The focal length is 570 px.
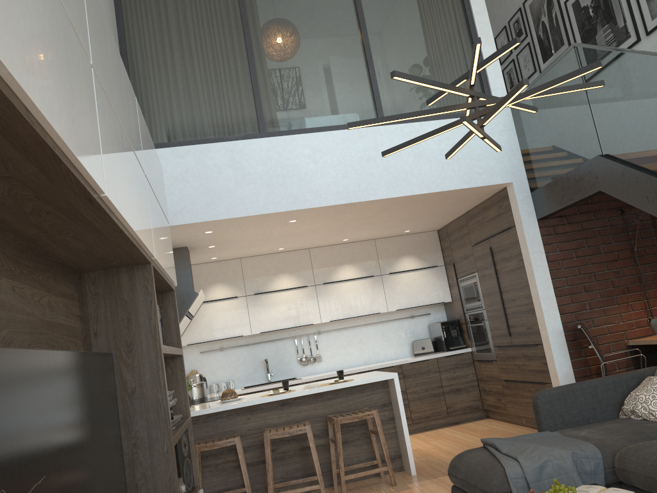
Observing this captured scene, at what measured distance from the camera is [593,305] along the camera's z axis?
5.34m

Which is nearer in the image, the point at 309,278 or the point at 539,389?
the point at 539,389

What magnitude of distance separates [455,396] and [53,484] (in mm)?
5960

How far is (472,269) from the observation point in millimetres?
6598

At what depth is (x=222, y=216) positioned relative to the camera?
4.94m

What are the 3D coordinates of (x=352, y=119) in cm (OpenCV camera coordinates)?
(23, -120, 537)

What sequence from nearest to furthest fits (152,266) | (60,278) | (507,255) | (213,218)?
(60,278) → (152,266) → (213,218) → (507,255)

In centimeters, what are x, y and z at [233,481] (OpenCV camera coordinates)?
(-79, 196, 475)

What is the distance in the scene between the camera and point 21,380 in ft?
4.23

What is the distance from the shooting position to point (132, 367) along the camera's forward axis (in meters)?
2.40

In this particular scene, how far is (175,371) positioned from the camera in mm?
3376

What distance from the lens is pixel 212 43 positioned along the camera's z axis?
5287 mm

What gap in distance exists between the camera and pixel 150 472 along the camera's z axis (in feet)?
7.66

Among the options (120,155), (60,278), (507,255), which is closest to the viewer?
(120,155)

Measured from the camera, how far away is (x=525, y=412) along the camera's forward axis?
5.83 meters

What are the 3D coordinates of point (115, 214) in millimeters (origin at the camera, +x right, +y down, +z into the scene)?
(-656, -100, 1749)

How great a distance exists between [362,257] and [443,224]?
1.10 meters

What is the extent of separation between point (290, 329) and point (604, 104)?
4416mm

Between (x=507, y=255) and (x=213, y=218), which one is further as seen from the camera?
(x=507, y=255)

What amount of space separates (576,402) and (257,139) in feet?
10.9

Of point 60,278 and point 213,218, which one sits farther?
point 213,218

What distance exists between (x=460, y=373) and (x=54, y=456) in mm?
5978

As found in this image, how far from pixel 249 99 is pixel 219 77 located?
34 cm
